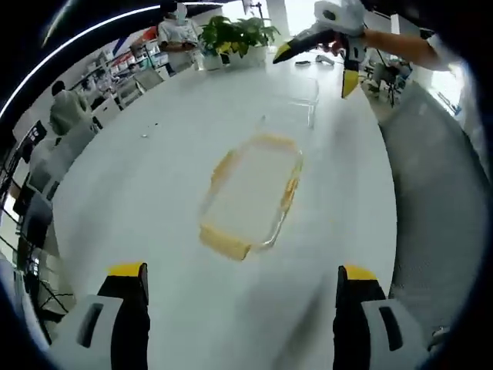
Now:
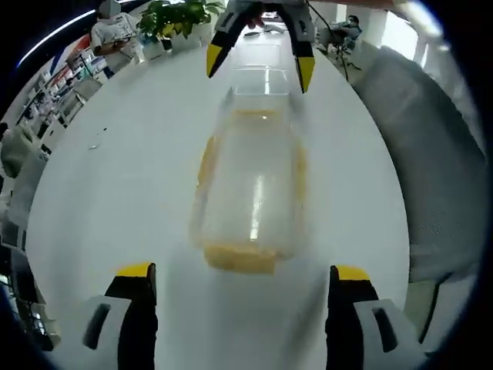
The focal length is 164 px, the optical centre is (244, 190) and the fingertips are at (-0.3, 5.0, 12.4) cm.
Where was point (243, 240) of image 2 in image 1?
[230, 230]
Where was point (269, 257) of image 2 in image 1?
[244, 246]
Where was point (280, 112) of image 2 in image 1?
[297, 142]
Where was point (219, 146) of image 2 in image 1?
[237, 161]
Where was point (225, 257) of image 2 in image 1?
[214, 238]
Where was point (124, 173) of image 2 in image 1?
[164, 162]
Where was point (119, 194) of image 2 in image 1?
[155, 176]
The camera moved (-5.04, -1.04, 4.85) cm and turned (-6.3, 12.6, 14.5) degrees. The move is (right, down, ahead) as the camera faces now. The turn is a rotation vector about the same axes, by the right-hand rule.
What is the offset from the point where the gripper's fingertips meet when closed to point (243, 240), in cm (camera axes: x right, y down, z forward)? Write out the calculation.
Match in image 1: (230, 230)
Lens distortion: small
Without the rotation = (230, 230) rotated by (6.3, -12.6, -14.5) degrees = (202, 219)
Shift in x = 202 - 243 = -41 px
Pixels from centre = 202 - 244 = -42 px
Depth = (focal length * move right - pixels from centre * move ahead) / shift = (164 * (-5.04) - (-42) * 4.85) / (-41) = (-826.56 - (-203.7)) / (-41) = -622.86 / (-41) = 15.2 cm
Right of the camera: about -0.1 cm
Down from the camera: about 4.8 cm
Offset = (right, down, depth) - fingertips = (-0.1, 4.8, 15.2) - (-0.3, 5.0, 12.4) = (0.2, -0.2, 2.8) cm
If I closed now, would that point be between the fingertips? no
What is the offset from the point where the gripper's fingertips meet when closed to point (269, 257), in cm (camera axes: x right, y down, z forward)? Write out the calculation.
Match in image 1: (244, 246)
Lens distortion: small
Without the rotation = (244, 246) rotated by (6.3, -12.6, -14.5) degrees = (220, 230)
Shift in x = 220 - 269 = -49 px
Pixels from centre = 220 - 244 = -24 px
Depth = (focal length * move right - pixels from centre * move ahead) / shift = (164 * (-5.04) - (-24) * 4.85) / (-49) = (-826.56 - (-116.4)) / (-49) = -710.16 / (-49) = 14.5 cm
Right of the camera: about 2.4 cm
Down from the camera: about 6.4 cm
Offset = (right, down, depth) - fingertips = (2.4, 6.4, 14.5) - (-0.3, 5.0, 12.4) = (2.7, 1.4, 2.1) cm
If I closed now, would that point be between the fingertips? no
